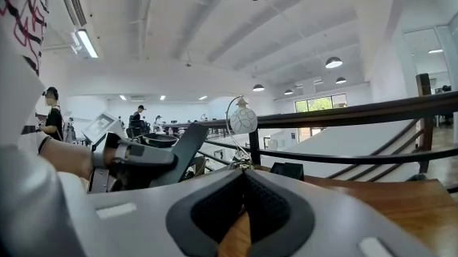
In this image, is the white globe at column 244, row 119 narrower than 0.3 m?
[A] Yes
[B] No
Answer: A
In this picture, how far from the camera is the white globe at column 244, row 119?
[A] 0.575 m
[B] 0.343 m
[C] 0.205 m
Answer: A
